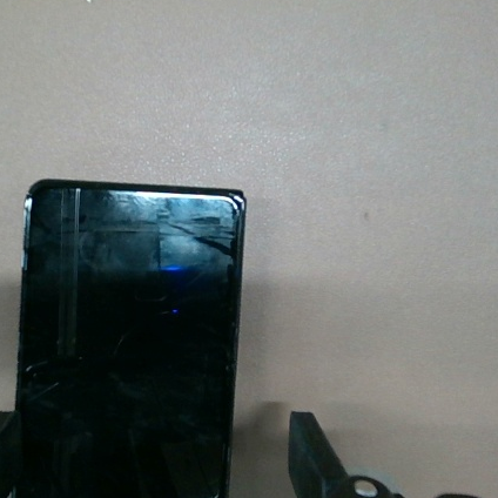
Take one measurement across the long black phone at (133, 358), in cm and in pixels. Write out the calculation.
Real span ≈ 6.8 cm
Edge pixels: (19, 352), (235, 364)
Span in pixels = sqrt((235 - 19)^2 + (364 - 352)^2) = 216 px
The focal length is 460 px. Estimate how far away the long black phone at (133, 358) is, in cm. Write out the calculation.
Depth = focal length * real span / span in pixels = 460 * 6.8 / 216 = 14.5 cm
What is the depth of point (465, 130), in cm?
15.5
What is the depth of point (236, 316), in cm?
14.4
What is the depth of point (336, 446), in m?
0.160
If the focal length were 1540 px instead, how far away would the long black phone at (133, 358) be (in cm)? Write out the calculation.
Depth = focal length * real span / span in pixels = 1540 * 6.8 / 216 = 48.5 cm
